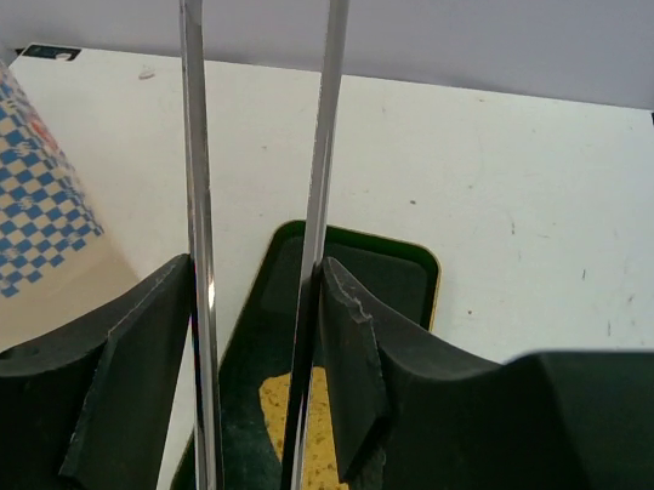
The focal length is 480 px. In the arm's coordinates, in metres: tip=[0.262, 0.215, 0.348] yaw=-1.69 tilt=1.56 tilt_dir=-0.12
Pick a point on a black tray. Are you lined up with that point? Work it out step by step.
Black tray: pixel (399, 271)
Spot straight below the gripper: (315, 465)
Offset right in the image ~ 0.097 m
Offset up in the image ~ 0.190 m
Image right, in the arm's axes = (cos(yaw), sin(yaw)) = (cos(-1.69), sin(-1.69)) = (-0.119, -0.993)
Image up, in the arm's axes = (-sin(yaw), cos(yaw)) = (0.993, -0.119)
Move = offset right * image right + offset up * image up = 0.097 * (-0.119, -0.993) + 0.190 * (0.993, -0.119) = (0.177, -0.119) m
New position = tip + move = (0.262, 0.215) + (0.177, -0.119) = (0.439, 0.096) m
Length of the move = sqrt(0.177**2 + (-0.119)**2) = 0.213 m
Lined up (within 0.02 m)? 0.213 >= 0.02, so no
